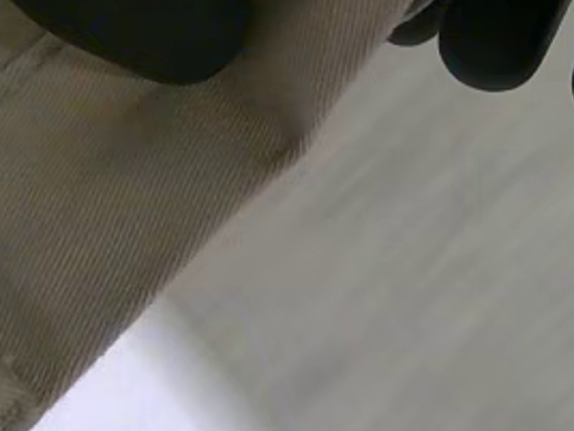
Point (450, 299) appears at a camera distance of 567 mm.
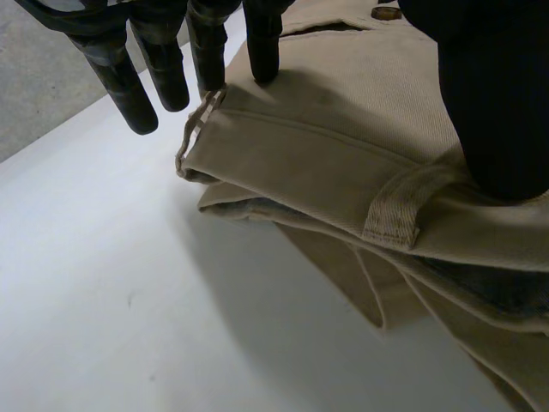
Point (0, 109) appears at a camera distance of 514 mm.
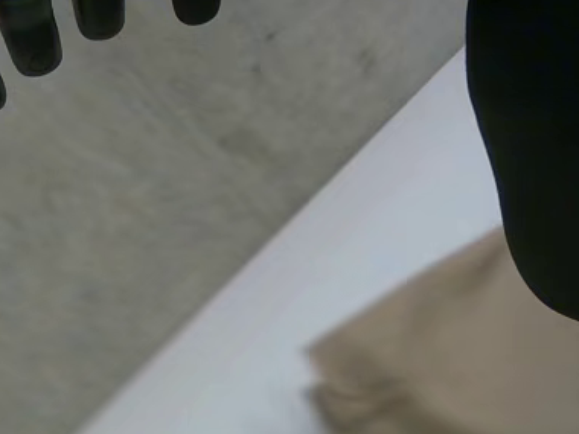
Point (67, 379) appears at a camera distance of 607 mm.
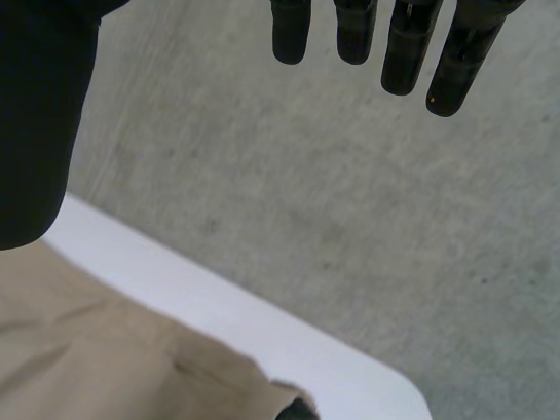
Point (457, 411) appears at a camera distance of 688 mm.
